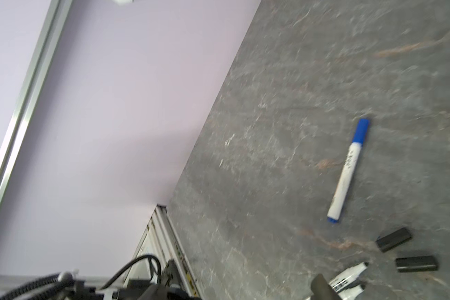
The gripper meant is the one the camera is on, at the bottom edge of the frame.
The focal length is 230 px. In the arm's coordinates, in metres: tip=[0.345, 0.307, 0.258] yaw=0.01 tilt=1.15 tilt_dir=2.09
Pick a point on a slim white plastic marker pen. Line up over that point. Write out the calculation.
Slim white plastic marker pen: pixel (363, 123)
Where the gripper would land: (408, 287)
Gap right in the image ~ 0.003 m
Gap up in the image ~ 0.188 m
Image right, in the arm's axes = (cos(yaw), sin(yaw)) = (cos(0.01), sin(0.01)) = (1.000, 0.010)
Image up, in the arm's axes = (-sin(yaw), cos(yaw)) = (-0.010, 1.000)
Move = gap right * image right + gap up * image up = 0.003 * (1.000, 0.010) + 0.188 * (-0.010, 1.000) = (0.001, 0.188) m
Target = tip + move = (0.345, 0.307) + (0.001, 0.188) = (0.346, 0.495) m
Distance to move = sqrt(0.001**2 + 0.188**2) = 0.188 m
Already lined up (within 0.02 m)? 0.188 >= 0.02, so no
